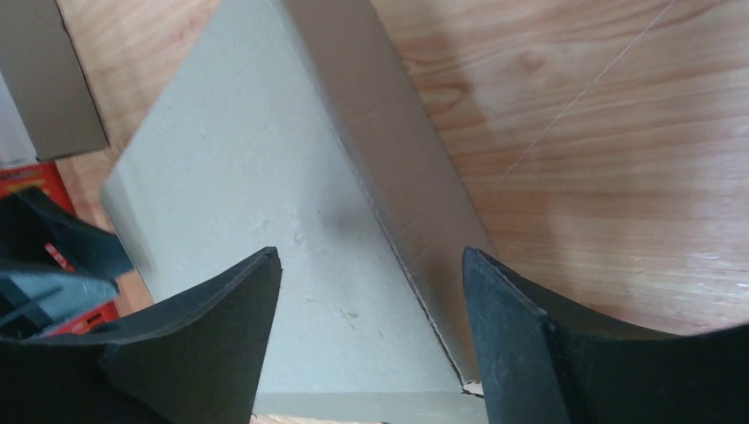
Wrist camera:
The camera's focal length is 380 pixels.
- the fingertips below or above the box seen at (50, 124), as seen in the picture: below
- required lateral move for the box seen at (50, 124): left
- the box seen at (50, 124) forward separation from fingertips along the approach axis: 21 cm
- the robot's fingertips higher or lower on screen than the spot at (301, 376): higher
